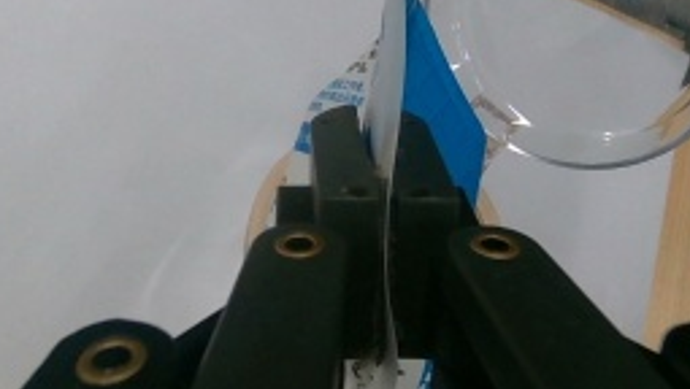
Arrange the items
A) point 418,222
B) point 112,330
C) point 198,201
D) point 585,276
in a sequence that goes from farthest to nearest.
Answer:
point 585,276, point 198,201, point 418,222, point 112,330

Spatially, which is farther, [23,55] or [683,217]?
[683,217]

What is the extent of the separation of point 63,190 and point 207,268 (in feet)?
0.24

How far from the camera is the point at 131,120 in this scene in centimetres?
27.7

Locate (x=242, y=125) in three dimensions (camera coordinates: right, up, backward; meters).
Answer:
(-0.051, 0.034, -0.287)

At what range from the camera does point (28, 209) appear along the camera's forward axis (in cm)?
25.2

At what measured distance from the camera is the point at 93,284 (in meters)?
0.25

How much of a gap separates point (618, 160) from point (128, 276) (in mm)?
194

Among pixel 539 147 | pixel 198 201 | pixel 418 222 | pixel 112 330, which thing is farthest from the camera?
pixel 198 201

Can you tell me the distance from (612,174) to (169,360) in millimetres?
308

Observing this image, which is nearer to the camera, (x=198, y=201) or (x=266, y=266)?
(x=266, y=266)

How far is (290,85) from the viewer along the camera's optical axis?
30.2cm

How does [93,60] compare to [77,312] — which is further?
[93,60]

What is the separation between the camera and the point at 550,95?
0.17 metres

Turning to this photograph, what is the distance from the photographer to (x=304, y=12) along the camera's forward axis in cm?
32.0

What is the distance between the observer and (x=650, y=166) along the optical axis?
1.079 feet

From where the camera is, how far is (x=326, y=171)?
9.5 cm

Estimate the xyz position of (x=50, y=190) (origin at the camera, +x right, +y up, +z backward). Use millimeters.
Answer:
(-132, 2, -257)

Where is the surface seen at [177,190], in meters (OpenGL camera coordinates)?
(-0.078, 0.002, -0.268)

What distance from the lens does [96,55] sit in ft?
0.94

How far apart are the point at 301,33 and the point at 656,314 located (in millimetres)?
235

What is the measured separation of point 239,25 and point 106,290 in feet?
0.50

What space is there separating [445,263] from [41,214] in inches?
8.93
